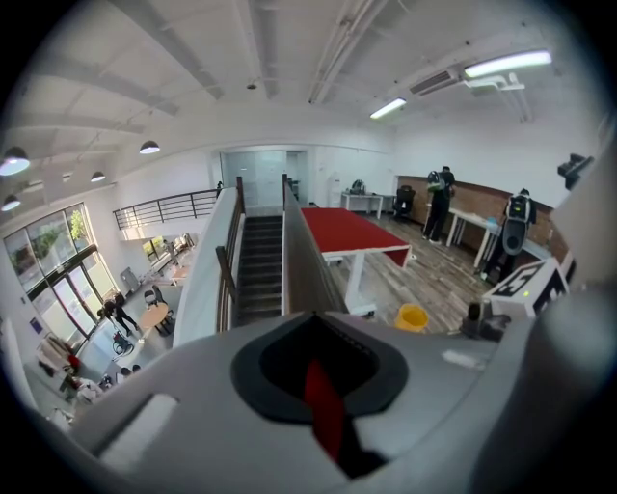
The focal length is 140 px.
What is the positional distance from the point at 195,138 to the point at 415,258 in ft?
17.842

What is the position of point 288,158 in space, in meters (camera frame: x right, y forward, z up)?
(-0.770, 5.105, 3.171)

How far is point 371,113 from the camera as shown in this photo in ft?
10.238

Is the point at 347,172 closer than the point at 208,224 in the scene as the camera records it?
No

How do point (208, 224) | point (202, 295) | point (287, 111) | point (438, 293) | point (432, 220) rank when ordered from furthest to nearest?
1. point (287, 111)
2. point (432, 220)
3. point (208, 224)
4. point (202, 295)
5. point (438, 293)

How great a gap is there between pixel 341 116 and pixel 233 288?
16.172 ft

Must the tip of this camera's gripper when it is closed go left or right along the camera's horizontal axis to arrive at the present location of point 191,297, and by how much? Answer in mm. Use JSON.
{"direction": "left", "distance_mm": 1433}

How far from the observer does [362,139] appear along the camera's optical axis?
11.381ft

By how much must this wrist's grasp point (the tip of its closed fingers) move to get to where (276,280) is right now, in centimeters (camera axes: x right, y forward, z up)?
(-69.5, 284.7, -77.3)

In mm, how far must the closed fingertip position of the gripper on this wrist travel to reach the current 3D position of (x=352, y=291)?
939

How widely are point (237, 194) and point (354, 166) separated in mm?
3260

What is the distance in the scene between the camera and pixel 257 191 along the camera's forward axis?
15.603 feet

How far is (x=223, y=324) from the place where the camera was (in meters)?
1.972

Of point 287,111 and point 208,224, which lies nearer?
point 208,224

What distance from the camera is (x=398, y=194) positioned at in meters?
3.210

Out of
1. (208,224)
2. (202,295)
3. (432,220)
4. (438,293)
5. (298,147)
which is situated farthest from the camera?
(298,147)

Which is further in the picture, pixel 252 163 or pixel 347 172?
pixel 252 163

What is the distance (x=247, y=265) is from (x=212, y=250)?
3.363 ft

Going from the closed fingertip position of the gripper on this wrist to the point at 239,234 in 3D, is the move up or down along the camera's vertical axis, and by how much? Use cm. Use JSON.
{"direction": "up", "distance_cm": 20.1}

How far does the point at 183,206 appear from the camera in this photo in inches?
129.17

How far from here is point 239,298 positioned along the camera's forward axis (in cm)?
264.4

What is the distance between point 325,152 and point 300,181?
84.64 inches

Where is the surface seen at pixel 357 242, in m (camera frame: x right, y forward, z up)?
(0.261, 0.759, -0.008)

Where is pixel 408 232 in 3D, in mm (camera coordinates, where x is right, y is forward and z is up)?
(2148, 2771, 197)

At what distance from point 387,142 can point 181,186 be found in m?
6.081

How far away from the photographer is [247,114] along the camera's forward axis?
2784mm

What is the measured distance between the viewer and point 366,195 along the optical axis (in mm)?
3470
